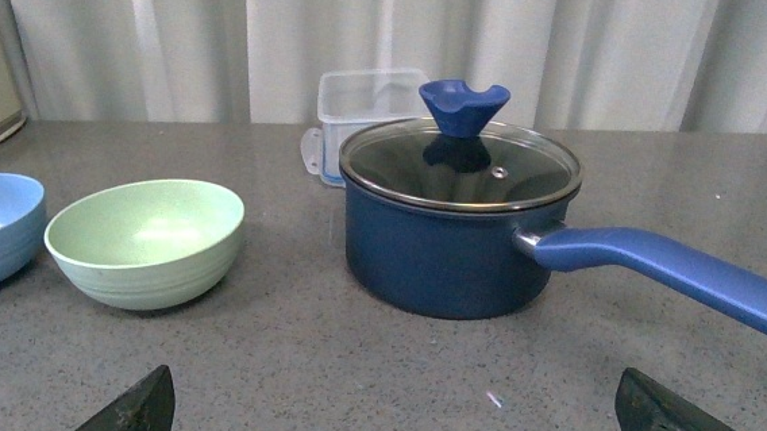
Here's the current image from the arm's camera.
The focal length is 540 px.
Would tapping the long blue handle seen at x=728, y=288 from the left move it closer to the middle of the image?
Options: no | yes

no

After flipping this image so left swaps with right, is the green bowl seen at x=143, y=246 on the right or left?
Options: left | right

right

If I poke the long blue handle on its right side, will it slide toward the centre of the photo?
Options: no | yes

yes

